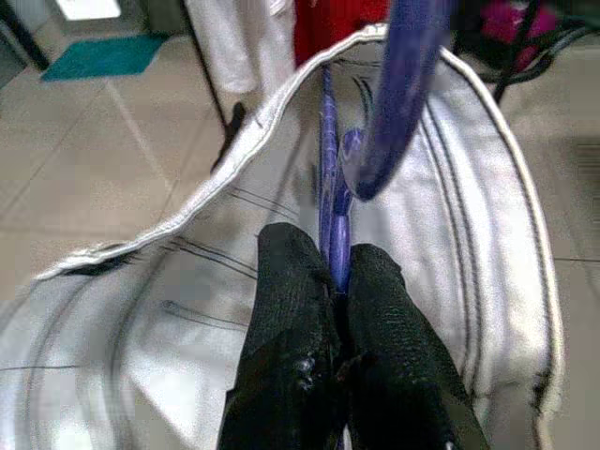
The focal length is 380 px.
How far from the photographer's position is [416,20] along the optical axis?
63 millimetres

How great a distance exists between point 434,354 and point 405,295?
0.042 ft

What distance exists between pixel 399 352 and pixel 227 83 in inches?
37.51

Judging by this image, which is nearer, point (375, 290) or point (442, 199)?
point (375, 290)

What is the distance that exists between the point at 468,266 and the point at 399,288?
0.233 feet

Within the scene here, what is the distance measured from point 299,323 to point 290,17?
867mm

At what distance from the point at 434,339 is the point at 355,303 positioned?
0.047ft

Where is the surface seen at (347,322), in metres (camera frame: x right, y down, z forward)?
(0.009, 0.019, 0.071)

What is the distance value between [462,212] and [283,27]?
0.80m

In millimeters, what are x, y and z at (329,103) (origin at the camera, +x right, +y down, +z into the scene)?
(9, -36, 116)

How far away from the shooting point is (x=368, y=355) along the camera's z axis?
0.06m

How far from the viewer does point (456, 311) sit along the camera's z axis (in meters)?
0.13

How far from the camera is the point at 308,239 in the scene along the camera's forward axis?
82 millimetres

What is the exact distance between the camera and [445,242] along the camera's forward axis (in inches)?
5.44

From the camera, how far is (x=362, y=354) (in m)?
0.06

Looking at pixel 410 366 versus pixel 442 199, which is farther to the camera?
pixel 442 199

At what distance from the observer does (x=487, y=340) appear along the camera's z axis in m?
0.12

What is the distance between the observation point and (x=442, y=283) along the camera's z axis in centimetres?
13.5

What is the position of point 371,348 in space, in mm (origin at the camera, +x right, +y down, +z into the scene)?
(12, 20, 61)

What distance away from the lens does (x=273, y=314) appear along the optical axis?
0.06m
